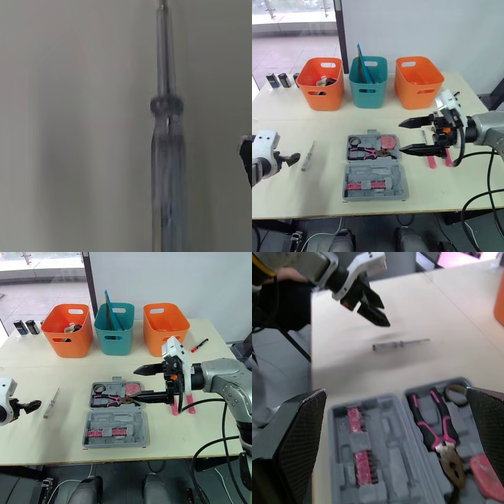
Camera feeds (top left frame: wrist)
quick q: point (23, 186) under 7.2 cm from the cam? (yes/no)
Answer:
no
Find the distance between the screwdriver seen at (168, 171) and point (106, 166). Give it in centimetres.
Answer:
2.4
From point (171, 234), how far is point (156, 94)? Give it in centimetres.
Answer:
5.5
So how far away from us is point (131, 114) in this picture? Give it in centimetres.
Answer:
16.7
